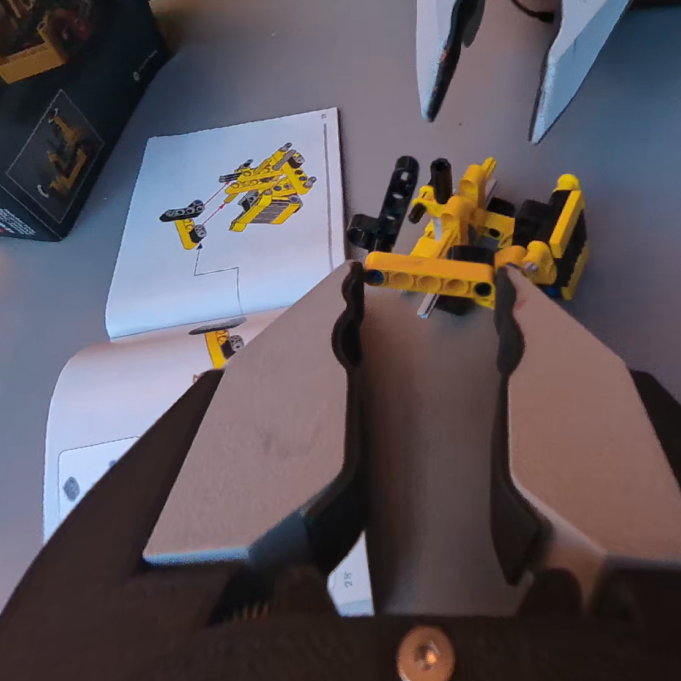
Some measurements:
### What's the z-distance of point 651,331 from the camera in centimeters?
16.5 cm

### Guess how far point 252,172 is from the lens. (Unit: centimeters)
25.0 cm

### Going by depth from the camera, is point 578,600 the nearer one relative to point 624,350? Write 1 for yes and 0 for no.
1

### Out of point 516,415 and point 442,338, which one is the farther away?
Point 442,338

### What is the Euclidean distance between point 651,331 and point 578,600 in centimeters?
14.5 cm

